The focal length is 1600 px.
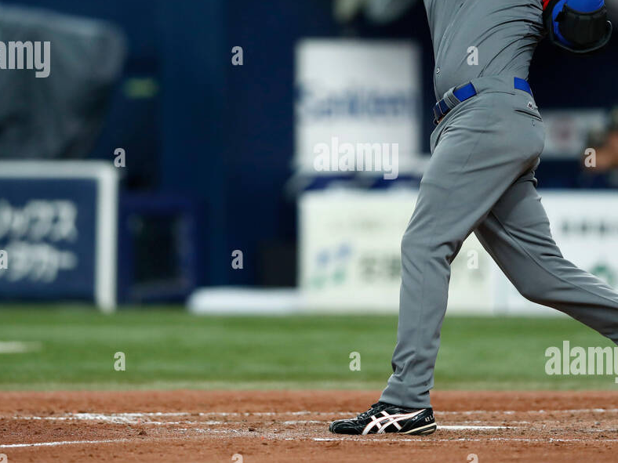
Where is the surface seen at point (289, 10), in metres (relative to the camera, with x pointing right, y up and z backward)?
(-0.20, 2.27, -16.40)

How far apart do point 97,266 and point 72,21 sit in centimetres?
288

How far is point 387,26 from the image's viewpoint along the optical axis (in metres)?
17.1

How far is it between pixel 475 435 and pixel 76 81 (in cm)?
999

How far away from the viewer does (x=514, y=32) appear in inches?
232

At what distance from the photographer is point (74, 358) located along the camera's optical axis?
10.3 metres

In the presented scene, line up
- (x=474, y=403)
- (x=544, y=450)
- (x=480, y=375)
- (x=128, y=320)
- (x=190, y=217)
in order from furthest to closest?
(x=190, y=217)
(x=128, y=320)
(x=480, y=375)
(x=474, y=403)
(x=544, y=450)

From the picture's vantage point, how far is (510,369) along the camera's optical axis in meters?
9.68

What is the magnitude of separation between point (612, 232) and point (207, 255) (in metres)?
4.39

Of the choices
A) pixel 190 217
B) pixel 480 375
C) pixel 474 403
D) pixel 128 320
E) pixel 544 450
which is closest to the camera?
pixel 544 450

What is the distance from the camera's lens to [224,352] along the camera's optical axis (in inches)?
426

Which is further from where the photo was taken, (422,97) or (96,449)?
(422,97)

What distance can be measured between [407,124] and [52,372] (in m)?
8.36

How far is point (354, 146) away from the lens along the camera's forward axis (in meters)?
16.6

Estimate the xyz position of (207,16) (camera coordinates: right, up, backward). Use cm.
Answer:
(-102, 216, -1597)

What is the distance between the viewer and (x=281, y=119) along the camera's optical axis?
646 inches

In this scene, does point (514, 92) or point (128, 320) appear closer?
point (514, 92)

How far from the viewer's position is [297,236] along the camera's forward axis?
53.8ft

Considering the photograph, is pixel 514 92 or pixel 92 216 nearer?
pixel 514 92

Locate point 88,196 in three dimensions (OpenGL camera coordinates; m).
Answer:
(-1.96, 0.31, -14.28)

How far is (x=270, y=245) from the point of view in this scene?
15768 mm

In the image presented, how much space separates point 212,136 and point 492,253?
10.0 m

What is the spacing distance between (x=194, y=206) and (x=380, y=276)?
8.33 feet
